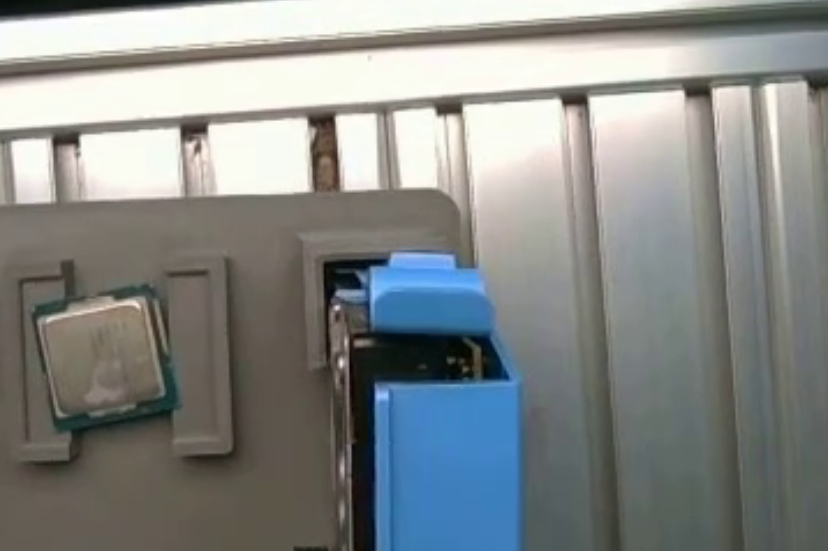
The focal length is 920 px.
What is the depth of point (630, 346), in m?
0.292
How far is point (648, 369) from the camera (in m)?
0.292
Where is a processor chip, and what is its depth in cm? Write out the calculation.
Location: (102, 343)
Opposite edges: (44, 369), (166, 345)
Apparent span = sqrt((166 - 44)^2 + (369 - 345)^2) = 124 px
Physical span: about 3.7 cm
Depth = focal length * physical span / apparent span = 920 * 3.7 / 124 = 27.5 cm
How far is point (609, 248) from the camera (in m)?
0.291
